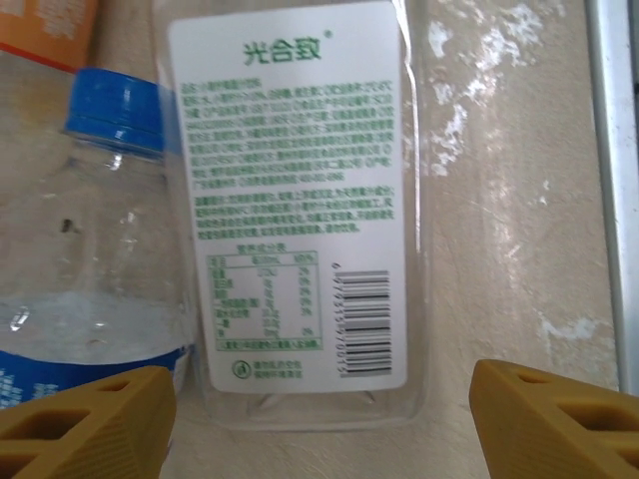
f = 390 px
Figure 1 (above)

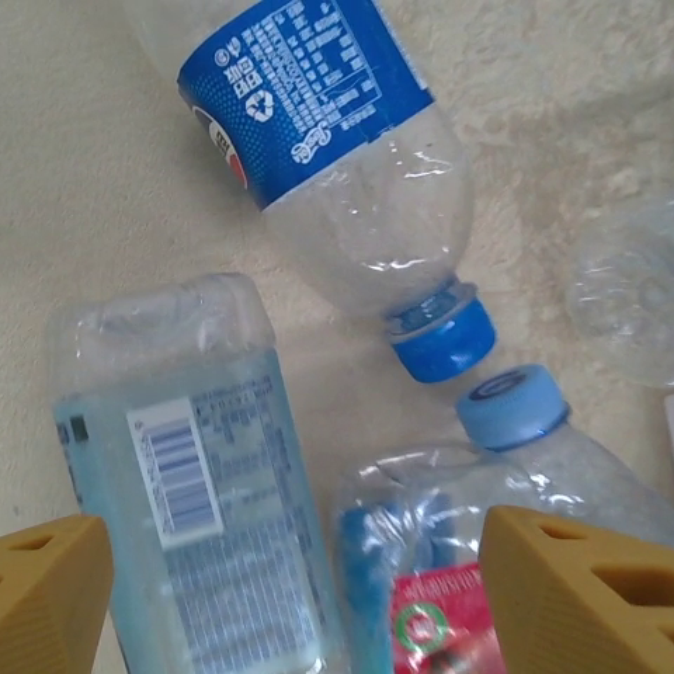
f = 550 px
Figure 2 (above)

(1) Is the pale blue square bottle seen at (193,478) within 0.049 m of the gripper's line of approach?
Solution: yes
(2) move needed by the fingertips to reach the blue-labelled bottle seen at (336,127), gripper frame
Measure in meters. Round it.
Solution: right by 0.01 m, then up by 0.06 m, then forward by 0.08 m
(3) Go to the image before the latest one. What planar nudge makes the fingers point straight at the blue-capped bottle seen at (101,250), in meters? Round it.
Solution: left by 0.06 m, then up by 0.03 m
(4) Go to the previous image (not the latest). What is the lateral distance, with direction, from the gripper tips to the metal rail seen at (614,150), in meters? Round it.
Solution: right by 0.09 m
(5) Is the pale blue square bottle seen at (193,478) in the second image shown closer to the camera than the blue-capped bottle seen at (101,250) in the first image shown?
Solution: no
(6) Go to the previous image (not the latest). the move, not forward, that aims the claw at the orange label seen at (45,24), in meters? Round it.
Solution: left by 0.07 m, then up by 0.08 m
